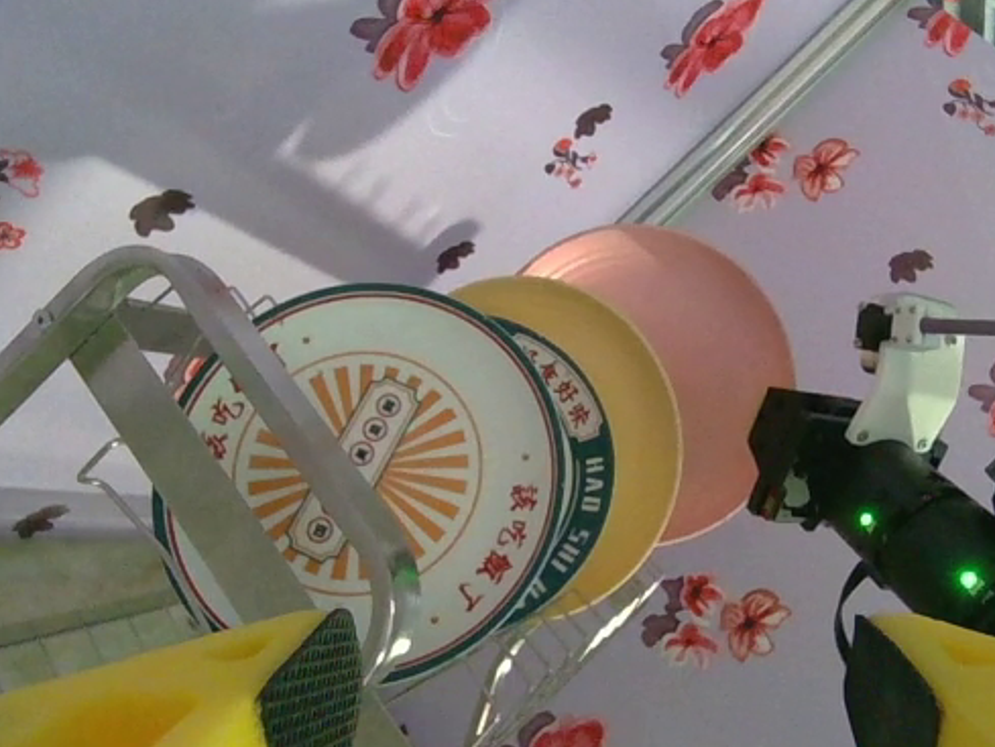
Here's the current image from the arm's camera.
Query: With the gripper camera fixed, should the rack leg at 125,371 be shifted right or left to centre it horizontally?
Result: right
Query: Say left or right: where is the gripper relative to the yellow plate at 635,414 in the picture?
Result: left
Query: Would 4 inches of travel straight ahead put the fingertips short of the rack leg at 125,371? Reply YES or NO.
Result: YES
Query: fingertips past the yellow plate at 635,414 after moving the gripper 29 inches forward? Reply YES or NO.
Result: YES
